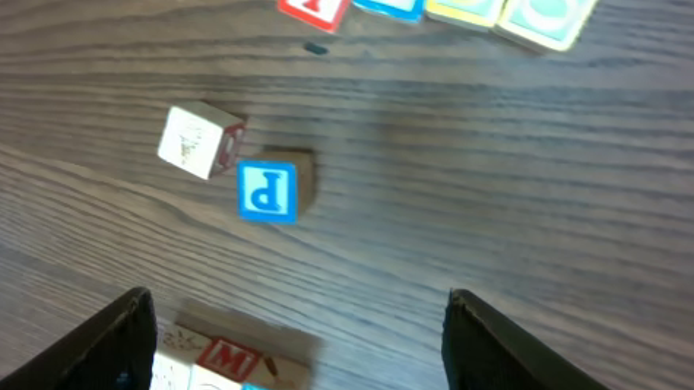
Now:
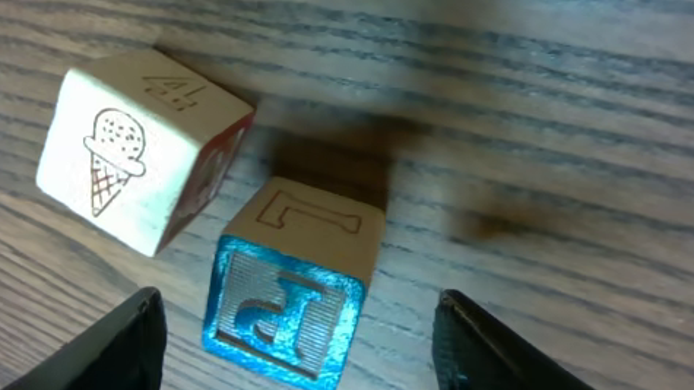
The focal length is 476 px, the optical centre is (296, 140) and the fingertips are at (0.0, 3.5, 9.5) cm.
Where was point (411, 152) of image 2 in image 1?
[312, 131]
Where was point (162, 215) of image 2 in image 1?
[210, 159]
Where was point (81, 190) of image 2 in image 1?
[176, 154]
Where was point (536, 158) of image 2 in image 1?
[359, 126]
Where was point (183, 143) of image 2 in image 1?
[216, 128]
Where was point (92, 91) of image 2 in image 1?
[183, 112]
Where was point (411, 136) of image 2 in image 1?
[312, 124]
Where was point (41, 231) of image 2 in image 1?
[148, 200]
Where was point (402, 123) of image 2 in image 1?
[307, 119]
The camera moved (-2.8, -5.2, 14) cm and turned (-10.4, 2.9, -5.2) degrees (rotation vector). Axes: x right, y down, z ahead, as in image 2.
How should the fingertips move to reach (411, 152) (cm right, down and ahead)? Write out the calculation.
In image 1: (312, 131)
Lens distortion: small
Corrected for the turn = (312, 131) rotated by (10.4, -2.9, 5.2) degrees = (293, 44)
Shift in x = 293 - 411 = -118 px
Pixels from centre = 293 - 296 = -3 px
Depth = (focal length * move right - pixels from centre * move ahead) / shift = (476 * (-2.8) - (-3) * 14) / (-118) = (-1332.8 - (-42)) / (-118) = -1290.8 / (-118) = 10.9 cm
Right of the camera = (x - centre x) * depth / focal length = (411 - 296) * 10.9 / 476 = 2.6 cm
Down from the camera = (y - centre y) * depth / focal length = (152 - 140) * 10.9 / 476 = 0.3 cm
Offset = (right, down, depth) - fingertips = (2.6, 0.3, 10.9) - (0.0, 3.5, 9.5) = (2.6, -3.2, 1.4) cm
If I closed now, would that point be between the fingertips? no
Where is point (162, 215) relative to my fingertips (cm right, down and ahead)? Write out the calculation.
In image 1: (210, 159)
Lens distortion: small
Corrected for the turn = (210, 159) rotated by (10.4, -2.9, 5.2) degrees = (186, 63)
Shift in y = 63 - 215 = -152 px
Pixels from centre = 63 - 140 = -77 px
Depth = (focal length * move down - pixels from centre * move ahead) / shift = (476 * (-5.2) - (-77) * 14) / (-152) = (-2475.2 - (-1078)) / (-152) = -1397.2 / (-152) = 9.2 cm
Right of the camera = (x - centre x) * depth / focal length = (162 - 296) * 9.2 / 476 = -2.6 cm
Down from the camera = (y - centre y) * depth / focal length = (215 - 140) * 9.2 / 476 = 1.4 cm
Offset = (right, down, depth) - fingertips = (-2.6, 1.4, 9.2) - (0.0, 3.5, 9.5) = (-2.6, -2.1, -0.3) cm
If I closed now, would that point be between the fingertips? no
